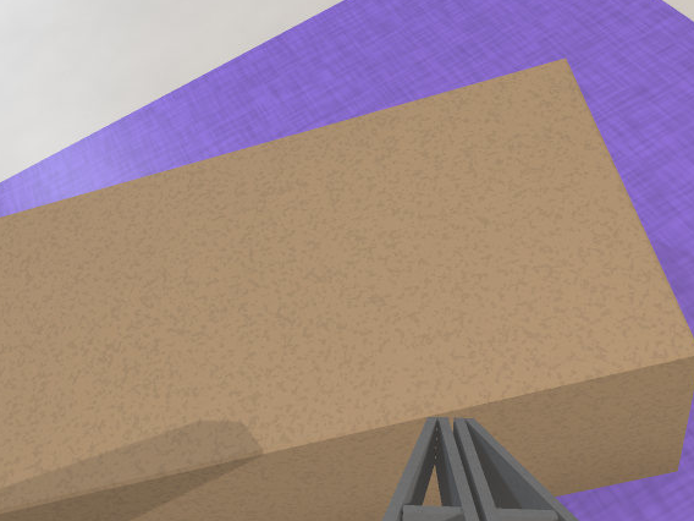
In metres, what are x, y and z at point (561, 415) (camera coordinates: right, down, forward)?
(0.050, 0.036, 0.179)

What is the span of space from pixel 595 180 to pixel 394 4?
8.33 inches

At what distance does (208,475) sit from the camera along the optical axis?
18.3cm

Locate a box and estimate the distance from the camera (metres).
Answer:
(320,328), 0.191 metres

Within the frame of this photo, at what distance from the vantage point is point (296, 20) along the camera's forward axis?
1.279 ft

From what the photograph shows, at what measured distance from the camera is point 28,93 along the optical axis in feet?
1.36

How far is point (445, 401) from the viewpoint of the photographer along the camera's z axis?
6.76 inches

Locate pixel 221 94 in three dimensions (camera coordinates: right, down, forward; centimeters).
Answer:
(-6.0, -7.9, 37.0)

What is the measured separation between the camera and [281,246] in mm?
210

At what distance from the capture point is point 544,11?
343 mm

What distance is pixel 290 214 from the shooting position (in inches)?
8.49

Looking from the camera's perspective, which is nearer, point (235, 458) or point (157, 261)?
point (235, 458)

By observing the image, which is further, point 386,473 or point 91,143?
point 91,143

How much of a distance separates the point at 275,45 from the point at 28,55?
155 millimetres

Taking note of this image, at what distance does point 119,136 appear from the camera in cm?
37.2

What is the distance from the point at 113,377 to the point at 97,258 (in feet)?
0.14

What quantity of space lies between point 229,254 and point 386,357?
5.7cm

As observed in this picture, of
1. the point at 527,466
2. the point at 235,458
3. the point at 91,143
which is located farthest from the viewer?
the point at 91,143
